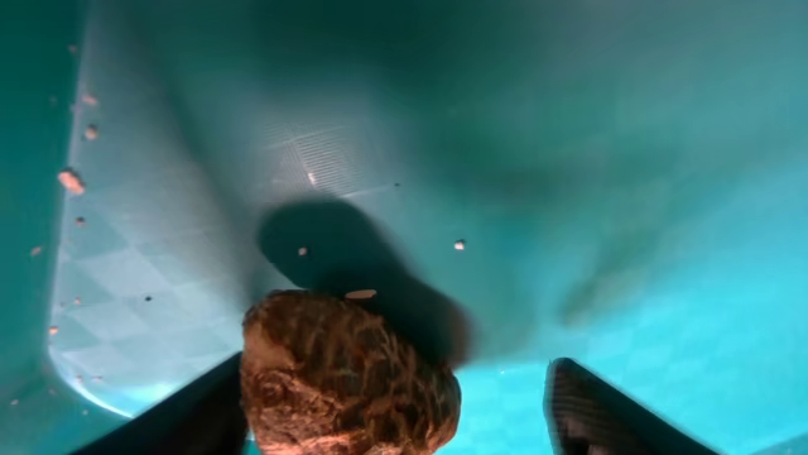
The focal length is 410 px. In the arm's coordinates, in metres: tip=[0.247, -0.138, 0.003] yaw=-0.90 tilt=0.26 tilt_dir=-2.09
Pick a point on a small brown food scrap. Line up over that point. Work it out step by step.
Small brown food scrap: at (71, 182)
Going straight down, the gripper lands at: (401, 373)
Offset right in the picture ≈ -0.055 m
Offset up in the picture ≈ 0.049 m
Picture right, in the arm's axes = (cos(yaw), sin(yaw)) = (cos(-0.90), sin(-0.90)) = (0.622, -0.783)
Picture up, in the arm's axes = (-sin(yaw), cos(yaw)) = (0.783, 0.622)
Move = offset right × picture right + offset up × picture up = -0.055 × (0.622, -0.783) + 0.049 × (0.783, 0.622) = (0.004, 0.074) m
Target = tip + move = (0.247, -0.138) + (0.004, 0.074) = (0.251, -0.064) m
Length of the move = √(0.004² + 0.074²) = 0.074 m
Already lined up (within 0.02 m)? 0.074 ≥ 0.02, so no
